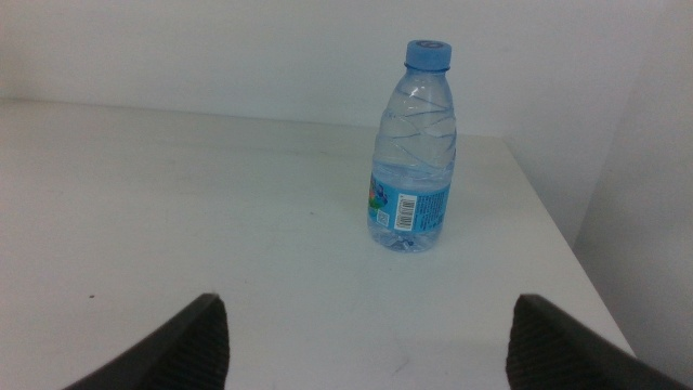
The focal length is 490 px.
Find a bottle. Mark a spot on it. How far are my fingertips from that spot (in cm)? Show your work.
Where the fingertips would meet: at (374, 324), depth ≈ 11.9 cm
Bottle: at (417, 133), depth ≈ 36.7 cm
Forward = object depth - fingertip depth = 36.7 - 11.9 = 24.8 cm
Right of the fingertips ≈ 4.6 cm
Down from the fingertips ≈ -7.7 cm
Straight-line distance = √(forward² + right² + down²) = √(24.8² + 4.6² + (-7.7)²) = 26.4 cm
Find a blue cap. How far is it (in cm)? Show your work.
Position in the image: (429, 53)
Opposite edges: (406, 53), (449, 58)
Apparent size = √((449 - 406)² + (58 - 53)²) = 43 px
Physical size ≈ 3.2 cm
Depth = focal length · physical size / apparent size = 490 · 3.2 / 43 = 36.5 cm
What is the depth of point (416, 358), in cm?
32.0
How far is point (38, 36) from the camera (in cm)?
59.4
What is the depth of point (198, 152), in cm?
53.7
